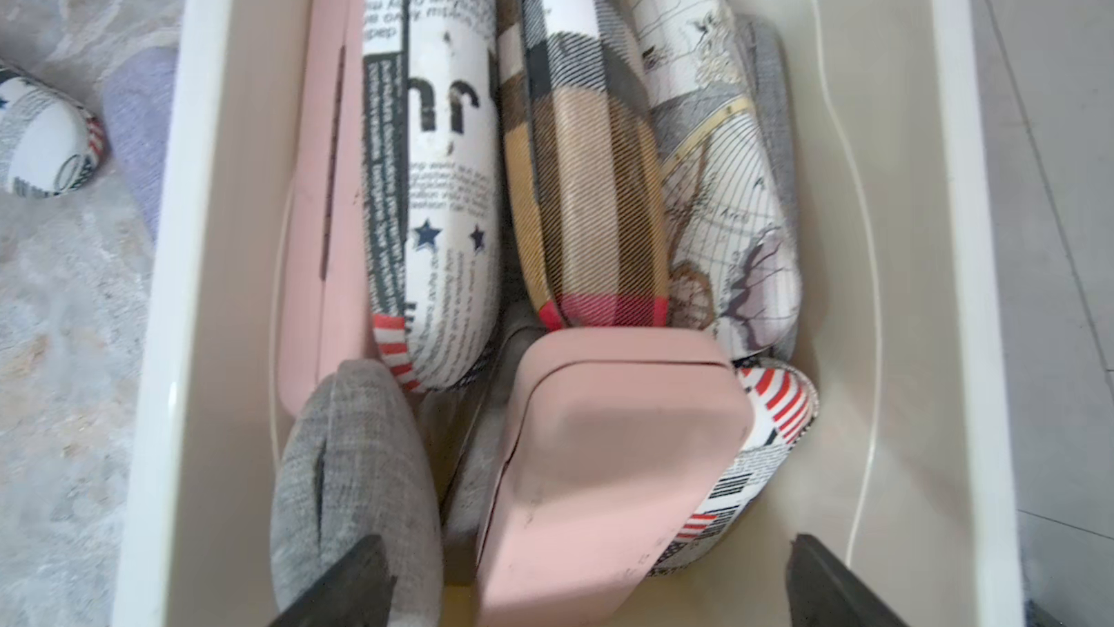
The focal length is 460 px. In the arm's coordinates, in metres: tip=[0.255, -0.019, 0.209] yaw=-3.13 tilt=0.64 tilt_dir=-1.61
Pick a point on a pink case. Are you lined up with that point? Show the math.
Pink case: at (631, 413)
Where the gripper would land if lowered vertically: (576, 499)
Offset right in the picture ≈ 0.014 m
Offset up in the picture ≈ 0.025 m
Picture right, in the arm's axes = (cos(yaw), sin(yaw)) = (cos(-3.13), sin(-3.13)) = (-1.000, -0.012)
Picture up, in the arm's axes = (-sin(yaw), cos(yaw)) = (0.012, -1.000)
Move = offset right × picture right + offset up × picture up = 0.014 × (-1.000, -0.012) + 0.025 × (0.012, -1.000) = (-0.014, -0.025) m
Target = tip + move = (0.255, -0.019) + (-0.014, -0.025) = (0.241, -0.044) m
Distance to move = √((-0.014)² + (-0.025)²) = 0.029 m
Lined up (within 0.02 m)? 0.029 ≥ 0.02, so no
